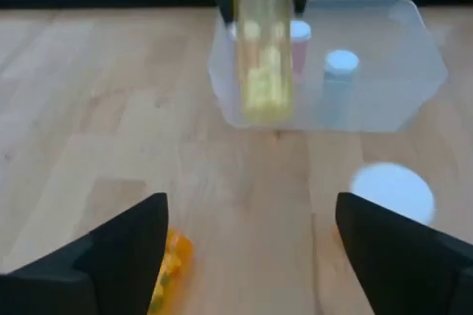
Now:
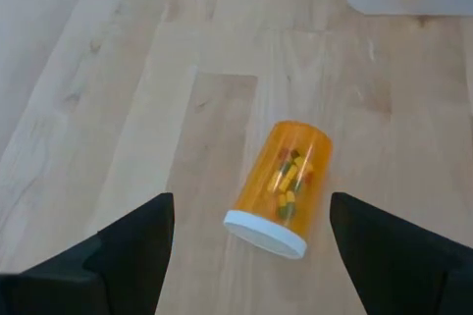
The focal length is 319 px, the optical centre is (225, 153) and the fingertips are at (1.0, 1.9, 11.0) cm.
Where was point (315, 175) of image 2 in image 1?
[181, 268]
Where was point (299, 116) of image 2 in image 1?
[179, 214]
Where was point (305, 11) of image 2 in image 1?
[192, 125]
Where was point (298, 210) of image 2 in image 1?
[165, 302]
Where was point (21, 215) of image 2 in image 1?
out of view
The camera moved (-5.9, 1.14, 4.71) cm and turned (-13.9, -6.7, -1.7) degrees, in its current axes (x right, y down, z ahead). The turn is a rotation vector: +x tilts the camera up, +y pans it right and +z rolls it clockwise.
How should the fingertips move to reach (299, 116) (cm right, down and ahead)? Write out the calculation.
Match in image 1: (179, 214)
Lens distortion: small
With the camera's turn undone = (179, 214) rotated by (13.9, 6.7, 1.7) degrees = (217, 135)
Parallax in x = 217 − 299 = -82 px
Pixels from centre = 217 − 225 = -8 px
Depth = (focal length × move right − pixels from centre × move ahead) ÷ parallax = (319 × (-5.9) − (-8) × 4.71) ÷ (-82) = (-1882.1 − (-37.68)) ÷ (-82) = -1844.42 ÷ (-82) = 22.5 cm
Right of the camera = (x − centre x) × depth ÷ focal length = (299 − 225) × 22.5 ÷ 319 = 5.2 cm
Down from the camera = (y − centre y) × depth ÷ focal length = (116 − 153) × 22.5 ÷ 319 = -2.6 cm
From the fingertips = (right, down, depth) − fingertips = (5.2, -2.6, 22.5) − (1.0, 1.9, 11.0) = (4.2, -4.5, 11.5) cm
If I closed now, would that point be between the fingertips? no
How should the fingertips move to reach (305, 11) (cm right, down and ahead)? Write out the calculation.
Match in image 1: (192, 125)
Lens distortion: small
With the camera's turn undone = (192, 125) rotated by (13.9, 6.7, 1.7) degrees = (231, 44)
Parallax in x = 231 − 305 = -74 px
Pixels from centre = 231 − 225 = 6 px
Depth = (focal length × move right − pixels from centre × move ahead) ÷ parallax = (319 × (-5.9) − 6 × 4.71) ÷ (-74) = (-1882.1 − 28.26) ÷ (-74) = -1910.36 ÷ (-74) = 25.8 cm
Right of the camera ≈ 6.6 cm
Down from the camera ≈ -11.6 cm
From the fingertips = (right, down, depth) − fingertips = (6.6, -11.6, 25.8) − (1.0, 1.9, 11.0) = (5.6, -13.5, 14.8) cm
If I closed now, would that point be between the fingertips? no
